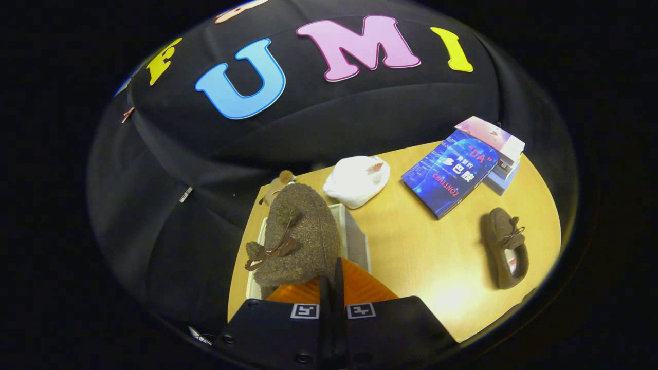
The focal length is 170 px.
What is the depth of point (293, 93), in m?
0.466
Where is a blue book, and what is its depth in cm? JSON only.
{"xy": [453, 168], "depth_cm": 35.6}
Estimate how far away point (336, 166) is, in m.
0.445
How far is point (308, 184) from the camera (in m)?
0.648
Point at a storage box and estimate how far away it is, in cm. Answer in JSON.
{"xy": [352, 248], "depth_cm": 26.6}
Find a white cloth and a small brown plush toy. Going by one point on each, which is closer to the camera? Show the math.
White cloth: at (352, 184), depth ≈ 41.2 cm
Small brown plush toy: at (277, 184), depth ≈ 64.0 cm
Compare the depths: 41.2 < 64.0
Closer to the camera: white cloth
